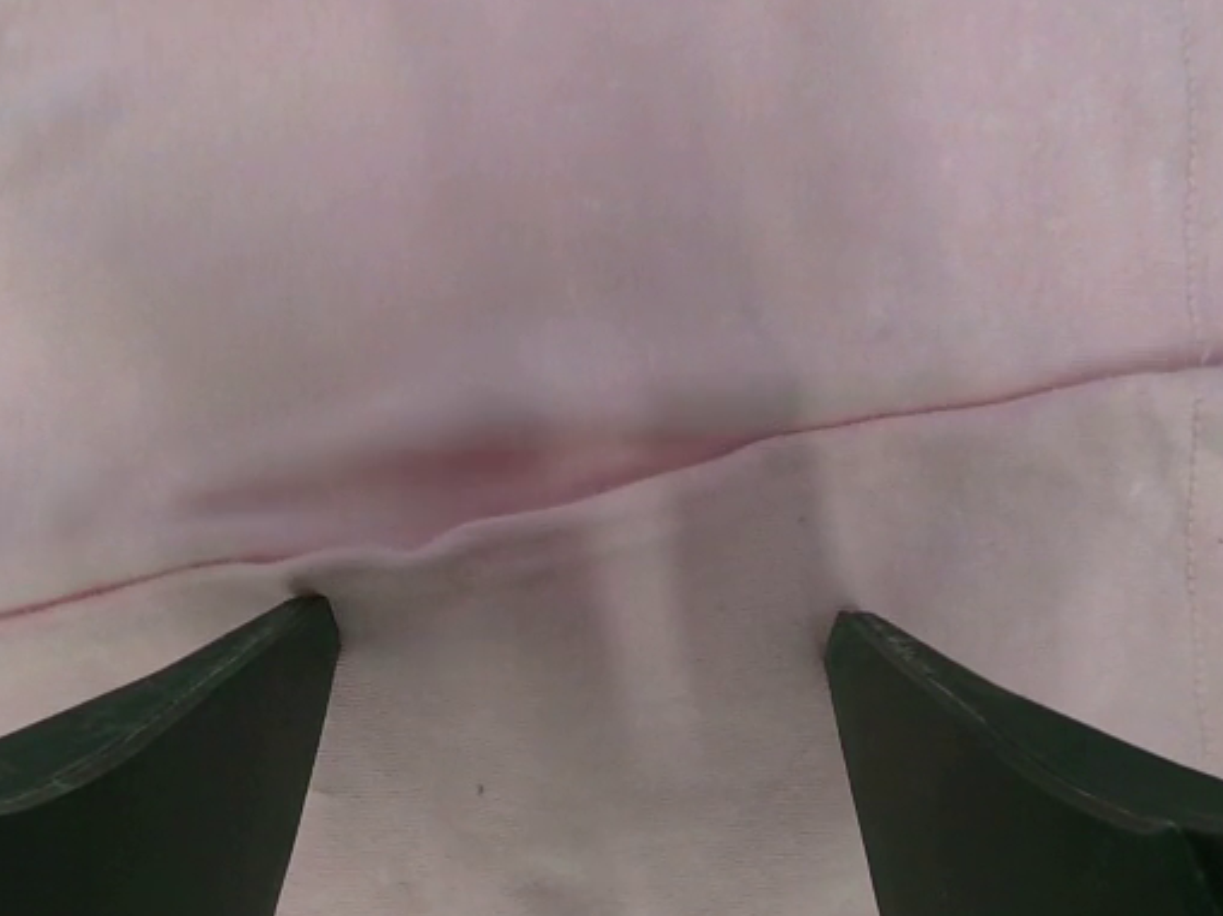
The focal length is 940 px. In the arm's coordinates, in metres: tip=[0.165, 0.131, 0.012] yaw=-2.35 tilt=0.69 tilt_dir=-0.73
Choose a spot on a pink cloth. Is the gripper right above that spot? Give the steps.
Pink cloth: at (604, 316)
Where the gripper would land: (578, 634)
Error right in the picture ≈ 0.004 m
Error up in the picture ≈ 0.050 m
Picture right, in the arm's axes = (cos(yaw), sin(yaw)) = (cos(-2.35), sin(-2.35)) = (-0.703, -0.711)
Picture up, in the arm's axes = (-sin(yaw), cos(yaw)) = (0.711, -0.703)
Move = error right * picture right + error up * picture up = 0.004 * (-0.703, -0.711) + 0.050 * (0.711, -0.703) = (0.033, -0.038) m
Target = tip + move = (0.165, 0.131) + (0.033, -0.038) = (0.198, 0.093) m
Length of the move = sqrt(0.033^2 + (-0.038)^2) = 0.050 m
Lined up (within 0.02 m)? 0.050 >= 0.02, so no
